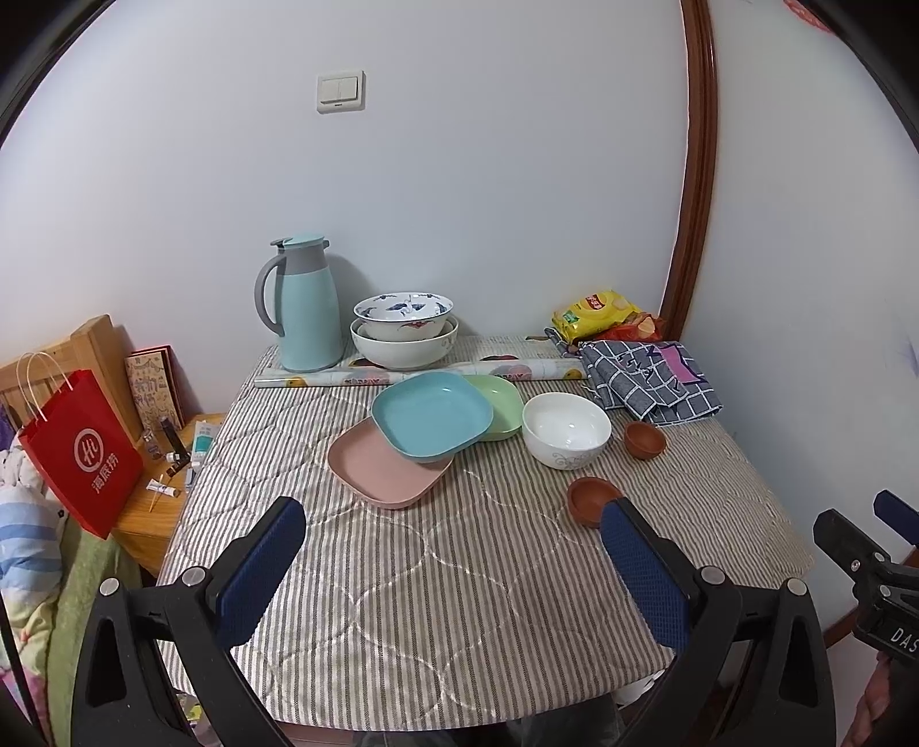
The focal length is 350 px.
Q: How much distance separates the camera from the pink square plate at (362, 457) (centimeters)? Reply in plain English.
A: From the viewpoint of this photo, the pink square plate at (362, 457) is 44.6 cm away.
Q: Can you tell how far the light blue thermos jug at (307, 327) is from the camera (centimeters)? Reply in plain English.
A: The range from the camera to the light blue thermos jug at (307, 327) is 56.7 cm.
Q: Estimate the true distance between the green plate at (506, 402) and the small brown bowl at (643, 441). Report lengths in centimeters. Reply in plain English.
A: Measured point to point, the green plate at (506, 402) and the small brown bowl at (643, 441) are 22.6 cm apart.
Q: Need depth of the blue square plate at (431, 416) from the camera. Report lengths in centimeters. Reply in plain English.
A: The range from the camera to the blue square plate at (431, 416) is 47.2 cm.
